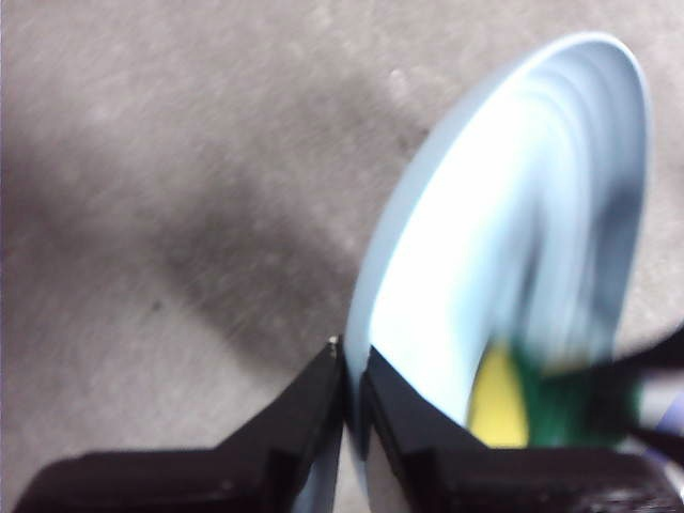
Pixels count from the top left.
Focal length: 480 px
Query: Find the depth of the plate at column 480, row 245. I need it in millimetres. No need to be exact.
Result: 168 mm.
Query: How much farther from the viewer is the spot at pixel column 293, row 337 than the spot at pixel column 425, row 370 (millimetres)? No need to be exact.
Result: 114 mm.
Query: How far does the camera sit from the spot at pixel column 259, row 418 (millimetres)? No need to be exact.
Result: 89 mm.
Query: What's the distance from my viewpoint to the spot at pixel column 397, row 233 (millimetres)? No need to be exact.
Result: 109 mm.
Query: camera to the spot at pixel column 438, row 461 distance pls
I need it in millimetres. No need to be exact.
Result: 56 mm.
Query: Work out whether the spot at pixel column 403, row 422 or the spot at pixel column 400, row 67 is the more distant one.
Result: The spot at pixel column 400, row 67.
